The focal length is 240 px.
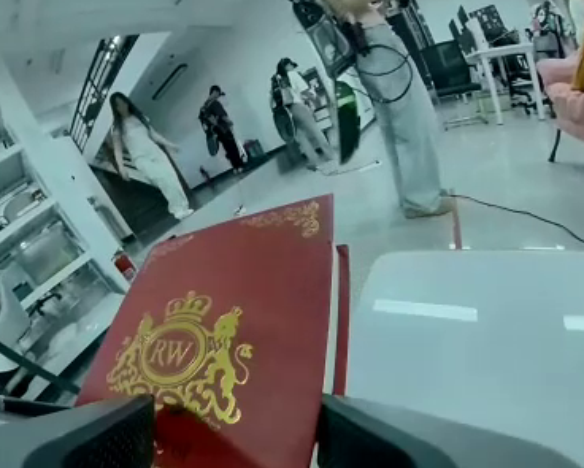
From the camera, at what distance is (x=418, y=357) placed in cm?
19.0

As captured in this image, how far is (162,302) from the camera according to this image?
11.3 centimetres

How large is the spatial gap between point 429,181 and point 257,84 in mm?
3710

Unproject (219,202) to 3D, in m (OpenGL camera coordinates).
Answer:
(-0.817, 0.383, -2.706)

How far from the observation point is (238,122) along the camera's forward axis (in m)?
4.40

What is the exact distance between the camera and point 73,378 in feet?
3.10

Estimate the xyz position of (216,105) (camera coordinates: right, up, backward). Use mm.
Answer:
(-1146, 2172, -3718)

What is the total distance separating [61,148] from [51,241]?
2.86 meters

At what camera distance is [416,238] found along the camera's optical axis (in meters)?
1.08

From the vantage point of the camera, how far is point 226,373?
3.36 inches

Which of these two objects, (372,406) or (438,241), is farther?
(438,241)

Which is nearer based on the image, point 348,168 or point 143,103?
point 348,168

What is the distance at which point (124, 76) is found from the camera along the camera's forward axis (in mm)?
3275

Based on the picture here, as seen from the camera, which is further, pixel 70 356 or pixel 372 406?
pixel 70 356

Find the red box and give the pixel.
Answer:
[219, 391]

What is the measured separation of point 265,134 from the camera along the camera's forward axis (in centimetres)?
435.8

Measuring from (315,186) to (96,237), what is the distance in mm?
2002

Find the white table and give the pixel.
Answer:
(519, 327)

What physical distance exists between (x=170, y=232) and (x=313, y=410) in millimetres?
2411
